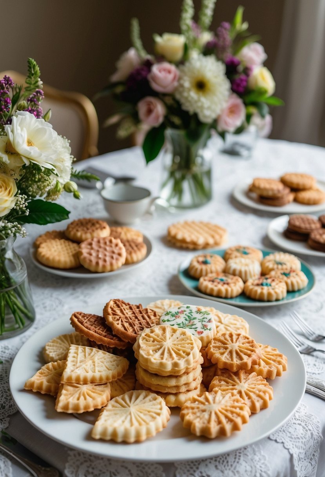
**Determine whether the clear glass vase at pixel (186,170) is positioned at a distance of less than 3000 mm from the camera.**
yep

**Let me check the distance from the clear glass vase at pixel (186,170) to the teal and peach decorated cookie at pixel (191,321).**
~456 mm

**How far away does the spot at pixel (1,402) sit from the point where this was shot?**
~820 mm

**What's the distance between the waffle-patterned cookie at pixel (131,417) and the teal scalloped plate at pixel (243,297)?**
~302 mm

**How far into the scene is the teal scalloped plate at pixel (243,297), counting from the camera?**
~998 mm

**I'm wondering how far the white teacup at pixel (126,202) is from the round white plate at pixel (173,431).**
~482 mm

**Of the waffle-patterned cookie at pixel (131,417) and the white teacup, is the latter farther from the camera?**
yep

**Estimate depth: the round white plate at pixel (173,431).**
~763 mm

